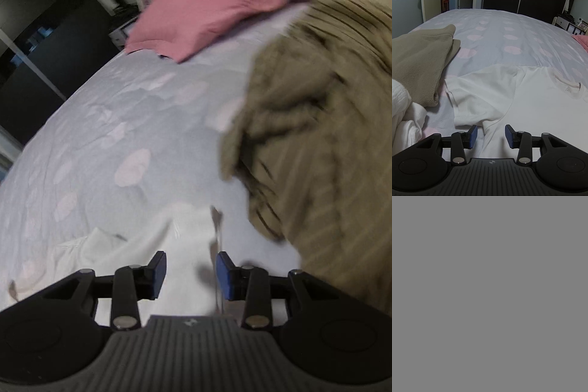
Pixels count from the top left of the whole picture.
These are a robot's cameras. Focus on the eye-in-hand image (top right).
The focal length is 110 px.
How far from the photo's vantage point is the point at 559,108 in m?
0.26

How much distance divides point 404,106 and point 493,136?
6.23 inches

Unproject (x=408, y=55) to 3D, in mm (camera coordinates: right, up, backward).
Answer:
(-212, 112, -221)

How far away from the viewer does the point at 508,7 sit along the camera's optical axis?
1.51 meters

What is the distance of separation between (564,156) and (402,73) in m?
0.29

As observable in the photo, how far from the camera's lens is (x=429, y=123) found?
0.650 ft

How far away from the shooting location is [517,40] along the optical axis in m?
0.48

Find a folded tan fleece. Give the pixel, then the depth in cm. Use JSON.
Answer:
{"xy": [413, 60], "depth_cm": 20.9}

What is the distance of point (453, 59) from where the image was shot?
325 millimetres

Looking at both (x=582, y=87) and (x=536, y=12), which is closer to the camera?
(x=582, y=87)

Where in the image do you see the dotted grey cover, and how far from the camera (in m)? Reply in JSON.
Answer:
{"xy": [506, 30], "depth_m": 0.552}

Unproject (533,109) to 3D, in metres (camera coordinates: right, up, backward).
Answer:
(0.099, -0.025, -0.244)

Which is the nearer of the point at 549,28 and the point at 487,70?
the point at 487,70

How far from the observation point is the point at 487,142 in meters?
0.19

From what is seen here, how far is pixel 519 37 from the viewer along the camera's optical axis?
0.51m

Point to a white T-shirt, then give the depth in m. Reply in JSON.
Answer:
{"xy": [544, 105], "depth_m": 0.254}

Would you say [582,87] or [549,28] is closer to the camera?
[582,87]

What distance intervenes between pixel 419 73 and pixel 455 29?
219mm

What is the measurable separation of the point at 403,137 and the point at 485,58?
1.032 feet

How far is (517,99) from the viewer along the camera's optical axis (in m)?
0.25
